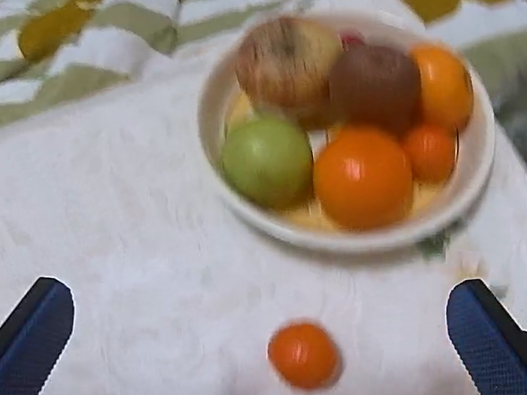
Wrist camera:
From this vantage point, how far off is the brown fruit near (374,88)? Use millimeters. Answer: ~237mm
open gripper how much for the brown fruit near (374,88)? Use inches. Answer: ~2.1in
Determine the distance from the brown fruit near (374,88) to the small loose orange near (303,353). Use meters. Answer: ~0.143m
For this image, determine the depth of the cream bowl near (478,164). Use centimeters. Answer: ~24.6cm
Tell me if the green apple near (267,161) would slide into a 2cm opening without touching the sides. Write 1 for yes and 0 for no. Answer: 0
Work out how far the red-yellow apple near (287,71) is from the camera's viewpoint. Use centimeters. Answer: ~26.7cm
